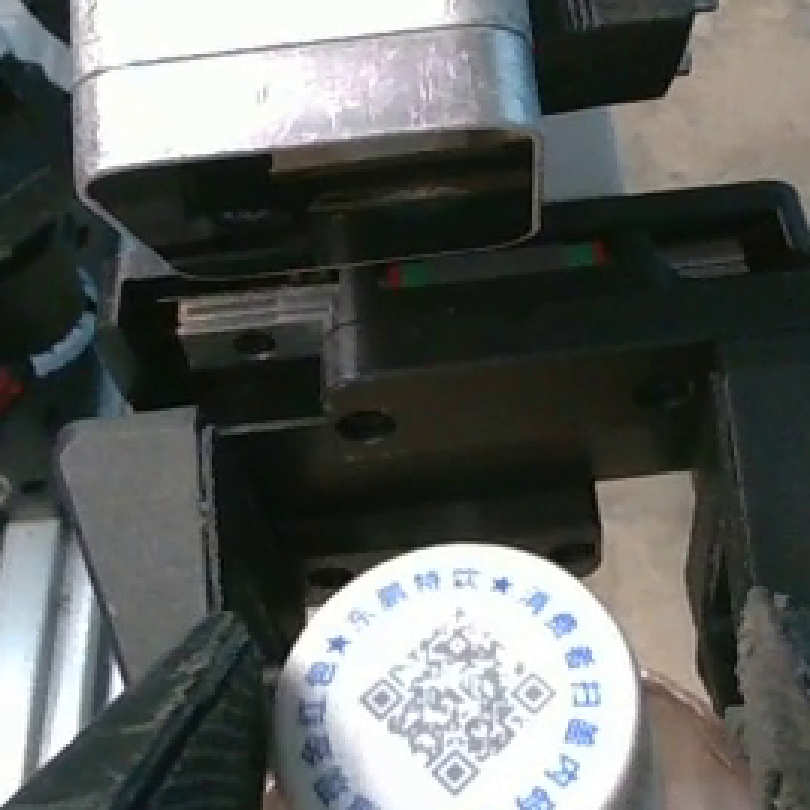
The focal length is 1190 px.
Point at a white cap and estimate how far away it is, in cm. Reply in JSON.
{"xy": [466, 772], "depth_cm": 8.7}
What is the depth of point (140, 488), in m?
0.147
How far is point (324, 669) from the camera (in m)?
0.093
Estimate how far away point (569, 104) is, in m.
0.127
